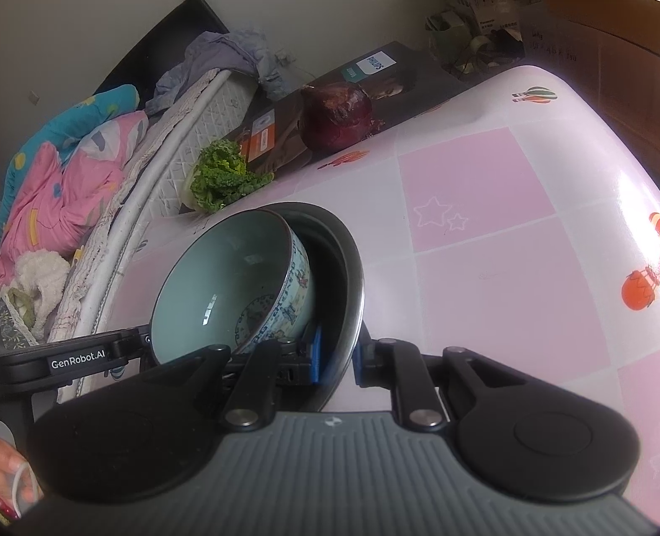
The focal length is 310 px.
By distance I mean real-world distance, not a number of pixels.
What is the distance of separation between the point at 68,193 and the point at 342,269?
865 millimetres

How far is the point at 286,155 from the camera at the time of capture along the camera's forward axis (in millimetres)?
461

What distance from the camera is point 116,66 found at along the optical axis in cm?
120.3

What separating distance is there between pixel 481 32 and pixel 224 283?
133.6 cm

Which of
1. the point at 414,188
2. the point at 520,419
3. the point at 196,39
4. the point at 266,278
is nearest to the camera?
the point at 520,419

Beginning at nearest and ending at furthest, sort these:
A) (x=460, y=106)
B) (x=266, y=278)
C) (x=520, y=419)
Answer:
(x=520, y=419)
(x=266, y=278)
(x=460, y=106)

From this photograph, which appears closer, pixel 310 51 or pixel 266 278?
pixel 266 278

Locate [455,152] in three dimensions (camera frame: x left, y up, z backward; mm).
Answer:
(-99, 90, -219)

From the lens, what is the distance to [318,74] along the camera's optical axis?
4.614 ft

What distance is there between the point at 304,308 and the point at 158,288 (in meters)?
0.28

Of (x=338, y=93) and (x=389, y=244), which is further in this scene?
(x=338, y=93)

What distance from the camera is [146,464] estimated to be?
3.9 centimetres

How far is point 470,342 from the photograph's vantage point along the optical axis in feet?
0.49

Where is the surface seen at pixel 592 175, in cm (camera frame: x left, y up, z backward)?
(-17.9, 6.0, -15.0)

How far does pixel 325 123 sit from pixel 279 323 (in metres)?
0.28

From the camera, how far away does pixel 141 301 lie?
35.0 cm

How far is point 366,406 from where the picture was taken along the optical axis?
0.16m

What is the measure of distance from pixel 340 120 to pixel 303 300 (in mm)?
263

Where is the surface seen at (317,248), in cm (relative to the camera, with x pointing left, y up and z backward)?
(0.7, 1.0, -16.2)

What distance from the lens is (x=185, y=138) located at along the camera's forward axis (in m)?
0.80

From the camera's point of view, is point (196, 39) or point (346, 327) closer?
point (346, 327)

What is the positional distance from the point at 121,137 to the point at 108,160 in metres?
0.14

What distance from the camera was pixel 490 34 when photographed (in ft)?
2.80
